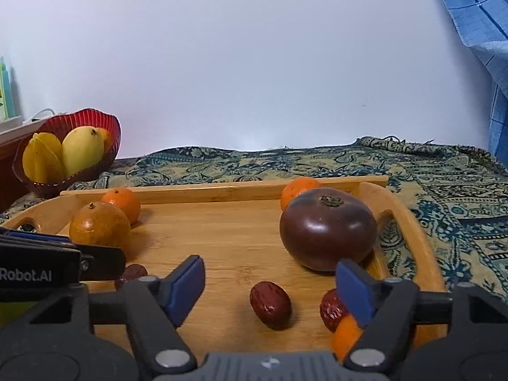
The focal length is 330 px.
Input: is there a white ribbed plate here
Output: no
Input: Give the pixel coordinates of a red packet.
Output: I can't tell, because I don't see any red packet.
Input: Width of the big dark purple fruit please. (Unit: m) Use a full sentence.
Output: To fit around the big dark purple fruit, the fingers should spread 0.066 meters.
